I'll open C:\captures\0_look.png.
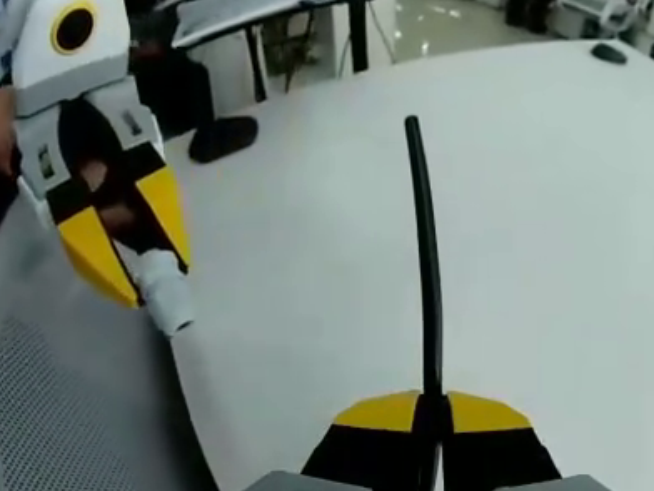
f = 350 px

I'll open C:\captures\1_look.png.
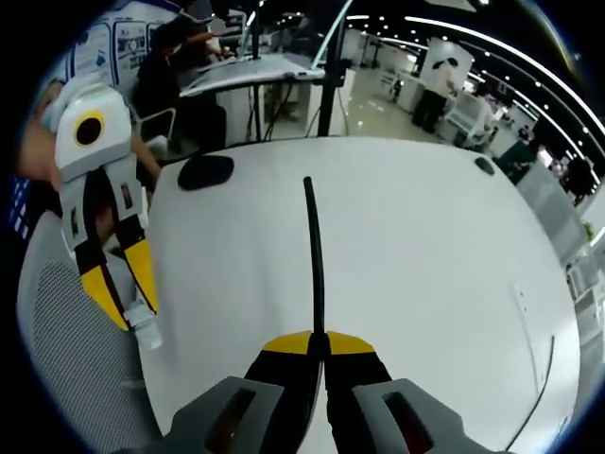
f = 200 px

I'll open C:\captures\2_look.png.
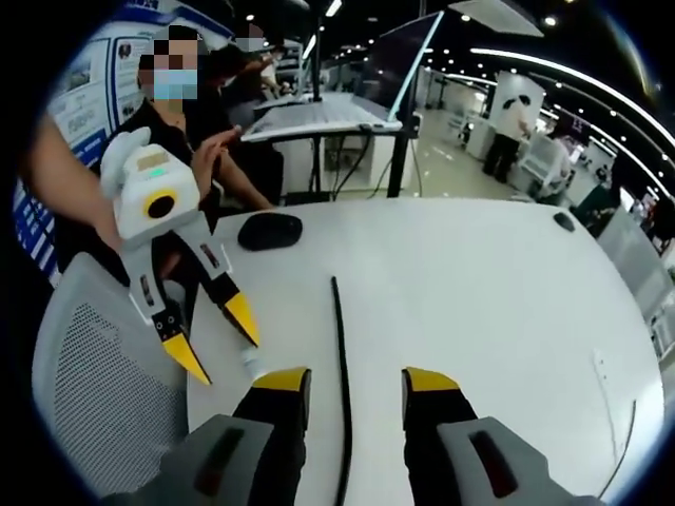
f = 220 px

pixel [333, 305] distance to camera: 10 inches.
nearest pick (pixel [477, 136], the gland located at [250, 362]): The gland located at [250, 362].
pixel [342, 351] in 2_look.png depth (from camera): 9 inches.
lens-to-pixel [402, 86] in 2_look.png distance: 10 inches.
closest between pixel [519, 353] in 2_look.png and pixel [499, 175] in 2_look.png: Pixel [519, 353] in 2_look.png.
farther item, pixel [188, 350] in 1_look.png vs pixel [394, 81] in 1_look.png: Pixel [394, 81] in 1_look.png.
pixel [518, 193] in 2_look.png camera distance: 93 inches.
